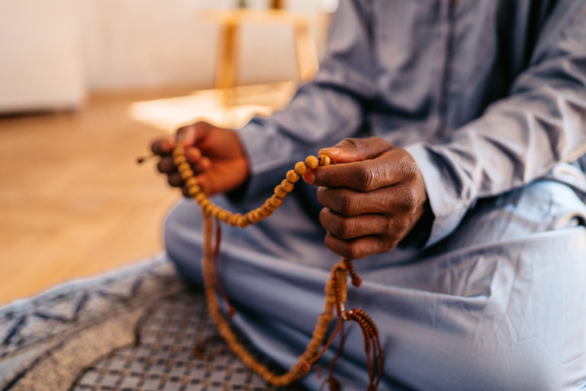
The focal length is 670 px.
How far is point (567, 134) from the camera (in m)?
0.596
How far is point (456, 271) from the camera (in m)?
0.585
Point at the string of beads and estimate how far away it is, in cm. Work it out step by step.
Position in the image: (330, 287)
Opposite edges: (177, 145), (369, 388)
Size in the image = sqrt((369 - 177)**2 + (388 - 145)**2) = 310 px
Real size ~ 27.8 cm
Depth = focal length * real size / size in the image = 670 * 27.8 / 310 = 60.1 cm
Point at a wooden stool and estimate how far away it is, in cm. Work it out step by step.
Position in the image: (233, 40)
Opposite edges: (219, 46), (312, 38)
Size in the image = sqrt((312 - 219)**2 + (46 - 38)**2) = 93 px
Real size ~ 29.9 cm
Depth = focal length * real size / size in the image = 670 * 29.9 / 93 = 215.4 cm
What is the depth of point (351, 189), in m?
0.513
